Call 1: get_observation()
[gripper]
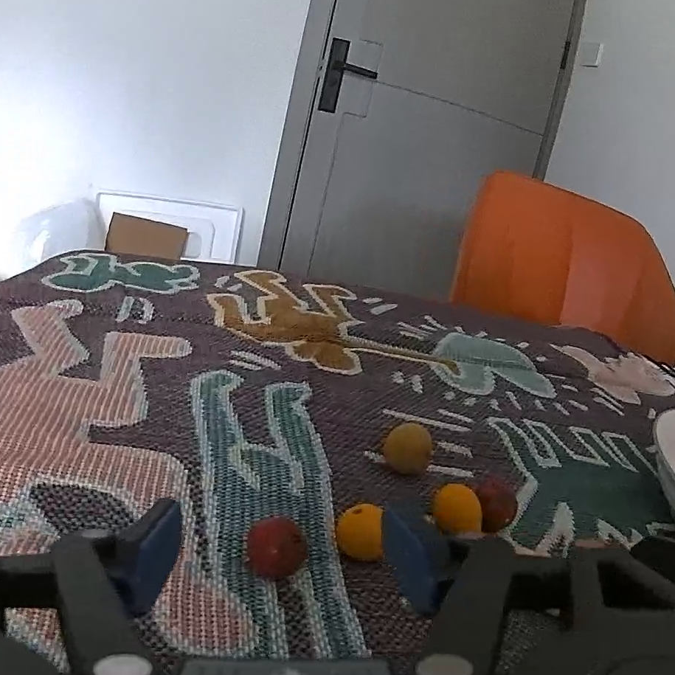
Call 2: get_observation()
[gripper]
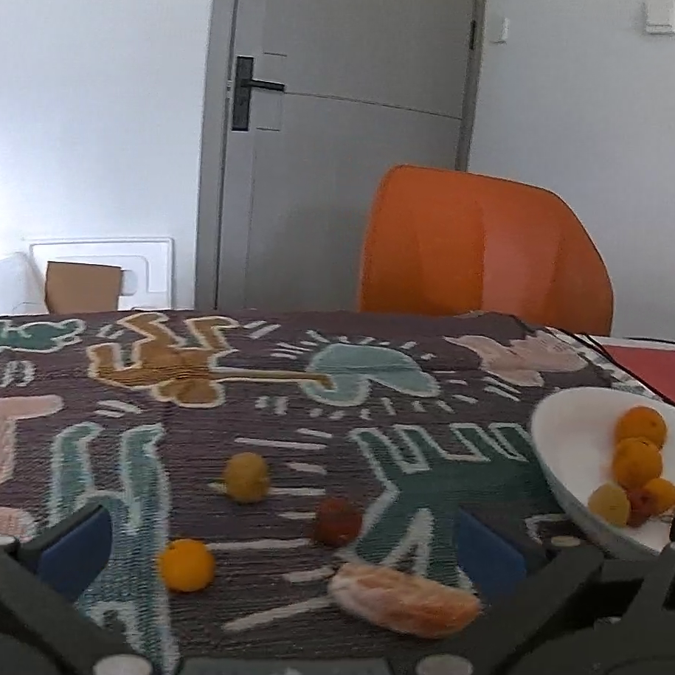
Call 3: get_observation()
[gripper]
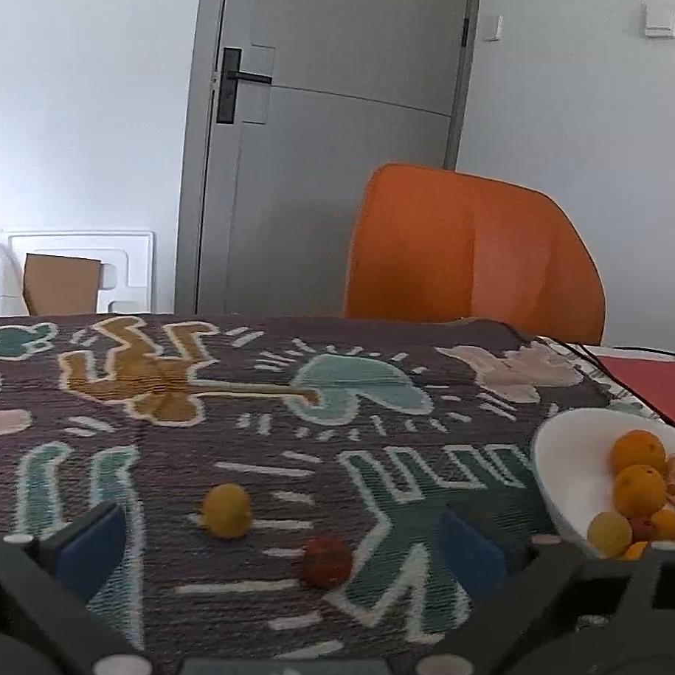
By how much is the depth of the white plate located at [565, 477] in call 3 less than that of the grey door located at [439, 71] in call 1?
1164 mm.
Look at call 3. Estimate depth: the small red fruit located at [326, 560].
240 mm.
